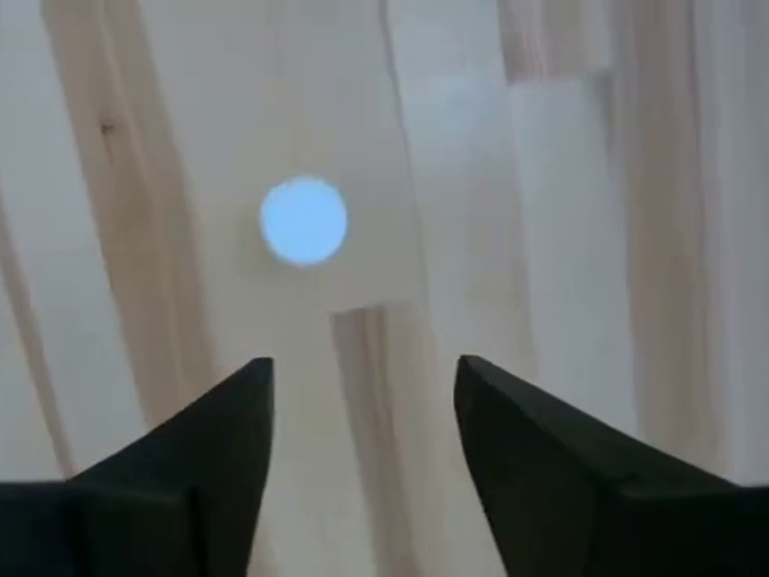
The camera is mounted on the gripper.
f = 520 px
Can you confirm the pale cap at pixel (305, 220) lies to the right of the end effector? True or false? Answer: False.
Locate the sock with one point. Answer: Not in view.
